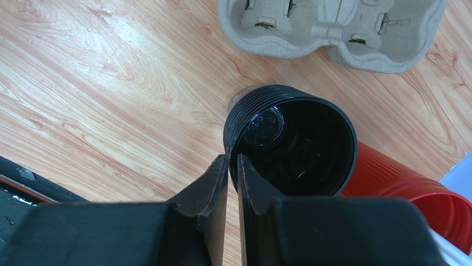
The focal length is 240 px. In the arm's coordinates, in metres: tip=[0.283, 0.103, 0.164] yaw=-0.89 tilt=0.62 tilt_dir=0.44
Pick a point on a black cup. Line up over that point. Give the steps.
Black cup: at (267, 137)
Going straight down, the gripper lands at: (213, 112)
Offset right in the image ≈ 0.049 m
Offset up in the image ≈ -0.015 m
Image right, in the arm's axes = (cos(yaw), sin(yaw)) = (cos(-0.89), sin(-0.89)) = (0.629, -0.777)
Image up, in the arm's axes = (-sin(yaw), cos(yaw)) = (0.777, 0.629)
Move = offset right · image right + offset up · image up = 0.049 · (0.629, -0.777) + (-0.015) · (0.777, 0.629) = (0.019, -0.048) m
Goal = tip + move = (0.283, 0.103) + (0.019, -0.048) = (0.302, 0.055) m
Distance to move = √(0.019² + (-0.048)²) = 0.052 m
Lined up to begin with (within 0.02 m)? 0.052 ≥ 0.02, so no
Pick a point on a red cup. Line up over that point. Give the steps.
Red cup: at (382, 178)
Going straight down, the gripper lands at: (213, 112)
Offset right in the image ≈ 0.136 m
Offset up in the image ≈ -0.039 m
Image right, in the arm's axes = (cos(yaw), sin(yaw)) = (cos(-0.89), sin(-0.89)) = (0.629, -0.777)
Image up, in the arm's axes = (-sin(yaw), cos(yaw)) = (0.777, 0.629)
Move = offset right · image right + offset up · image up = 0.136 · (0.629, -0.777) + (-0.039) · (0.777, 0.629) = (0.055, -0.130) m
Goal = tip + move = (0.283, 0.103) + (0.055, -0.130) = (0.338, -0.027) m
Distance to move = √(0.055² + (-0.130)²) = 0.141 m
Lined up to begin with (within 0.02 m)? 0.141 ≥ 0.02, so no
